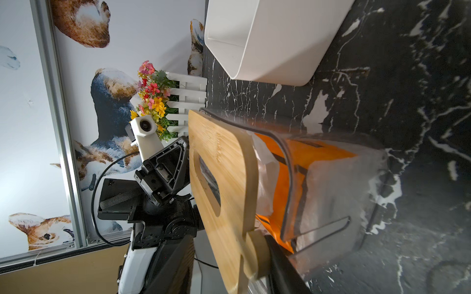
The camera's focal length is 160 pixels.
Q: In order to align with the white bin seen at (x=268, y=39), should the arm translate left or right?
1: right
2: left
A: 1
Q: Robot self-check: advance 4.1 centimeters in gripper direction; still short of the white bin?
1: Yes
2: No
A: 1
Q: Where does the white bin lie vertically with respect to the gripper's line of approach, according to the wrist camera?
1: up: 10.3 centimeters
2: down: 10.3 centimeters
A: 1
